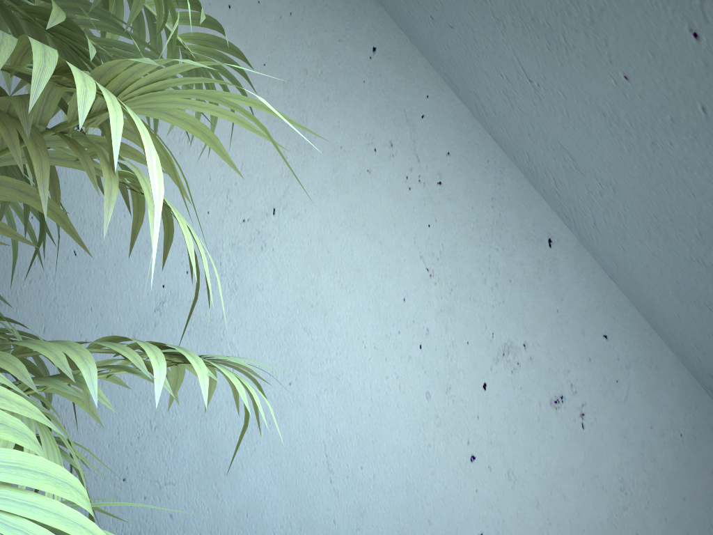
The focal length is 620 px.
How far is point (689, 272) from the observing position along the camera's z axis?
115cm

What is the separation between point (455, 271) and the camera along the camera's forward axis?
4.74ft

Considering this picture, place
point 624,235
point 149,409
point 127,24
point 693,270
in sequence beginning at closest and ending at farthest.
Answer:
point 127,24, point 693,270, point 624,235, point 149,409

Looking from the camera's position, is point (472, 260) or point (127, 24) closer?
point (127, 24)

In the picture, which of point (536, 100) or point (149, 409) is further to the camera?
point (149, 409)

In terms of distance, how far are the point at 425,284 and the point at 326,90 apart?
1.68 ft

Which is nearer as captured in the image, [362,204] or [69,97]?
[69,97]

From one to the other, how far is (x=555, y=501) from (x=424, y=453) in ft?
1.06

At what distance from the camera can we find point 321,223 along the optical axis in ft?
4.71

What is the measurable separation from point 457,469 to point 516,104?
816mm

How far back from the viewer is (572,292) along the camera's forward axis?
1456 mm

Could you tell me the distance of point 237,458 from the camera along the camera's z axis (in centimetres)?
139

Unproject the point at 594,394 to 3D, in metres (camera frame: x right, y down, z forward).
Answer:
(0.56, 0.30, 1.44)

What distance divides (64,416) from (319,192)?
0.76m

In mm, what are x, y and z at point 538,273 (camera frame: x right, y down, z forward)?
(429, 14, 1455)

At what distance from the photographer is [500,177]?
1.47 m

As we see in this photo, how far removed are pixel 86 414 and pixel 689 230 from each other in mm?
1281

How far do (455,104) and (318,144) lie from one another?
13.4 inches

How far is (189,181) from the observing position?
1.43 metres

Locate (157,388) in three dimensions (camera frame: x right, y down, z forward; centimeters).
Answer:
(-14, 8, 43)

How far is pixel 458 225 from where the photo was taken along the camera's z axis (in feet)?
4.77

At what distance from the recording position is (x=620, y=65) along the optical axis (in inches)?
35.8

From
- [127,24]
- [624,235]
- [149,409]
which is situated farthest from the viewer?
[149,409]
